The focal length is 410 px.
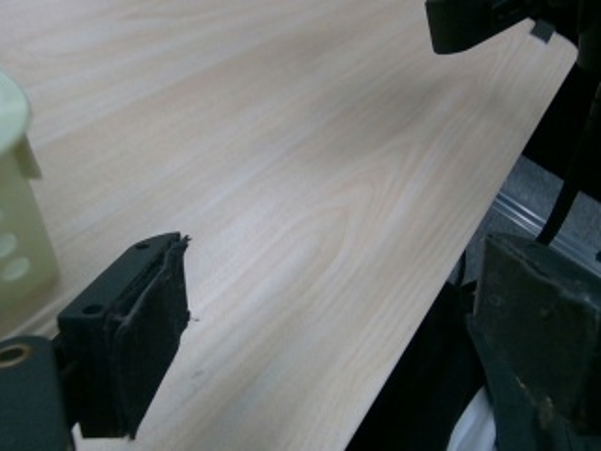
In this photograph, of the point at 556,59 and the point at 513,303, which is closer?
the point at 513,303

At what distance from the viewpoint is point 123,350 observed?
67mm

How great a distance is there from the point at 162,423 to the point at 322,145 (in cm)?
16.8

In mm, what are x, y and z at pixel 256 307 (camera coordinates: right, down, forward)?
(-19, 35, 174)

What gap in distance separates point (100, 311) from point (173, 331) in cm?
2.4

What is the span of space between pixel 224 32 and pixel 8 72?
0.450ft

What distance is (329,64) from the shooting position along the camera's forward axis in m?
0.298

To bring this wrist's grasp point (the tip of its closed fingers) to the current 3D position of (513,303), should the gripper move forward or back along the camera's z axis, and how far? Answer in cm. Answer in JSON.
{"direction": "back", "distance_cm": 3.1}

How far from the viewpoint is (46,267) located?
14.9cm

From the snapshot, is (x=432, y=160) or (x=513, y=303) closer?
(x=513, y=303)

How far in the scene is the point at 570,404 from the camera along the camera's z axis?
6.8 cm

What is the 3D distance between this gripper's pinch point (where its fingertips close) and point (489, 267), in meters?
0.040

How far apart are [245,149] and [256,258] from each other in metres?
0.070

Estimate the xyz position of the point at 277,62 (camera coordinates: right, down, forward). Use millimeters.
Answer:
(-16, -113, 284)

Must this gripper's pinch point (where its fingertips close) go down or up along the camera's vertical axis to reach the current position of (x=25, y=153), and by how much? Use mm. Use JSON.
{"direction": "up", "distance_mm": 27}

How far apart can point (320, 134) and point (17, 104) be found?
173mm

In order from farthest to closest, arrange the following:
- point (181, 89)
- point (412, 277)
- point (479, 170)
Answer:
1. point (479, 170)
2. point (181, 89)
3. point (412, 277)

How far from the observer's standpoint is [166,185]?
199 millimetres

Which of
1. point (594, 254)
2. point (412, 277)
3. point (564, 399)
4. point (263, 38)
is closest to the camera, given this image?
point (564, 399)

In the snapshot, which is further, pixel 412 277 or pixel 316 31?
pixel 316 31

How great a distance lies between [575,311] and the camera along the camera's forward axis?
0.218ft

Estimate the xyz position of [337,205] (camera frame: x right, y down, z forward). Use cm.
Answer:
(2.0, -1.1, 22.0)

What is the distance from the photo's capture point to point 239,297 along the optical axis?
0.572ft

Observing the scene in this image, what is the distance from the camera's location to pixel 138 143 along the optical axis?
0.210 metres

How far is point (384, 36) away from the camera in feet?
1.127

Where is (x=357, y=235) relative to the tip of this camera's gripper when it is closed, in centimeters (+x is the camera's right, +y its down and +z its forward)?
(2.0, -0.2, 9.7)
